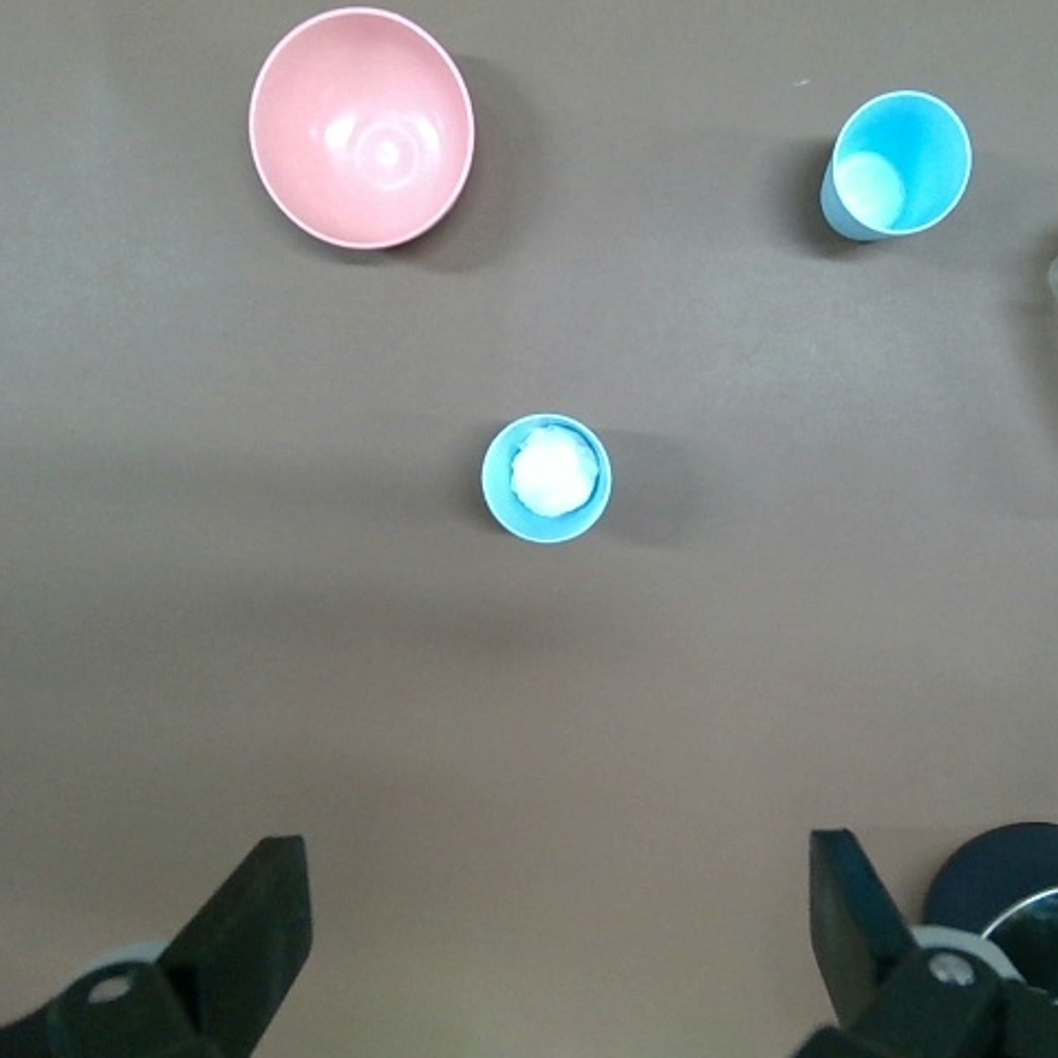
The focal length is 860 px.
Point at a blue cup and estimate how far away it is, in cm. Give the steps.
Pixel: (900, 166)
Opposite edges: (895, 93), (895, 236)
Span in the image = 236 - 93 = 143 px
Physical span ≈ 8.3 cm
Depth = focal length * physical span / span in the image = 860 * 8.3 / 143 = 49.9 cm
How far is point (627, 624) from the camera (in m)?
0.594
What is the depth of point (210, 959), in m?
0.114
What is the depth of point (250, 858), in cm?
13.8
